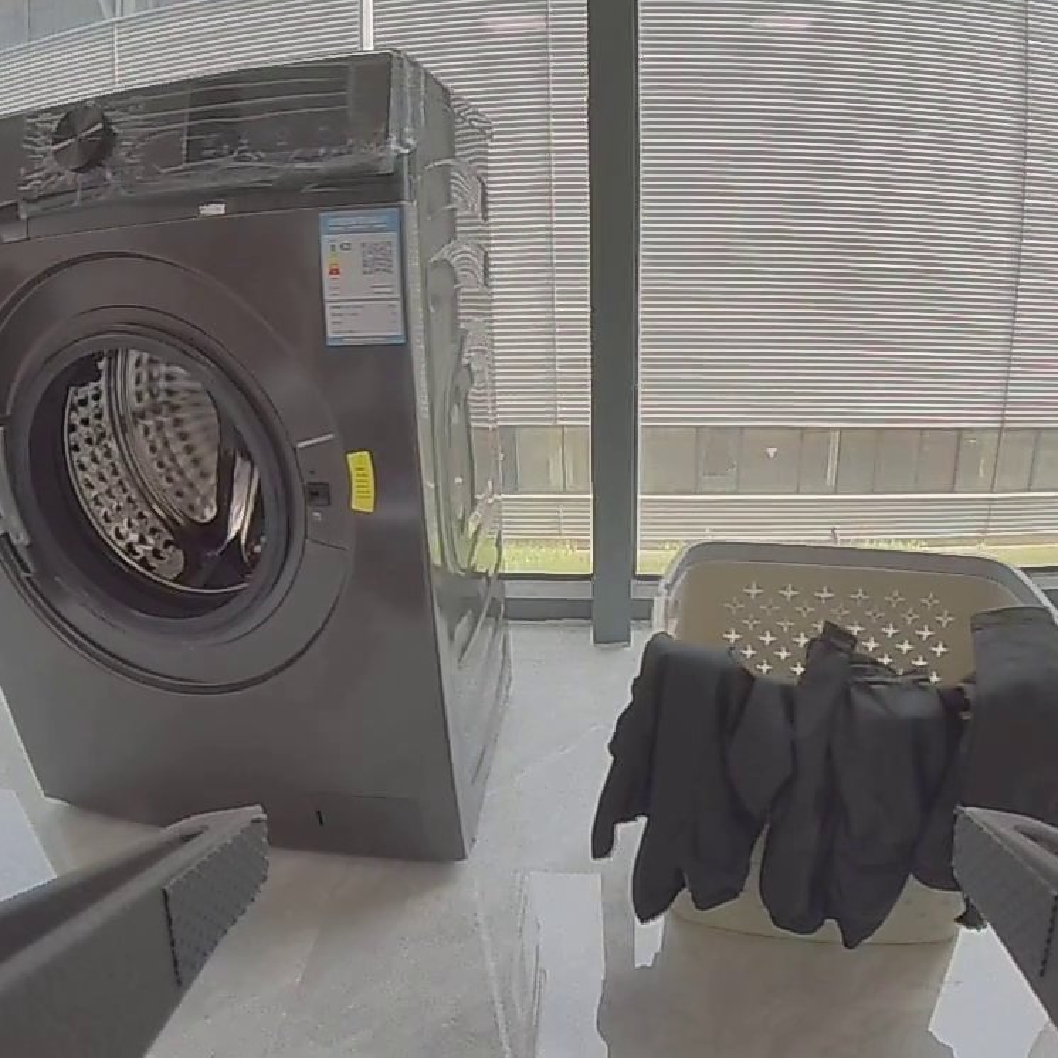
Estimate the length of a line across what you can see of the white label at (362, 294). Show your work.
Real span: about 11.0 cm
Edges: (359, 210), (364, 344)
Span in the image = sqrt((364 - 359)^2 + (344 - 210)^2) = 134 px
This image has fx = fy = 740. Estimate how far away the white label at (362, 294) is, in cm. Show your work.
Depth = focal length * real span / span in the image = 740 * 11.0 / 134 = 60.7 cm
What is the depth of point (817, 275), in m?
1.194
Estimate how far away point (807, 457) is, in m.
1.306
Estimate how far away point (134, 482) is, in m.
0.828
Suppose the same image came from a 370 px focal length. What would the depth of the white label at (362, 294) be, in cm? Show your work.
Depth = focal length * real span / span in the image = 370 * 11.0 / 134 = 30.4 cm
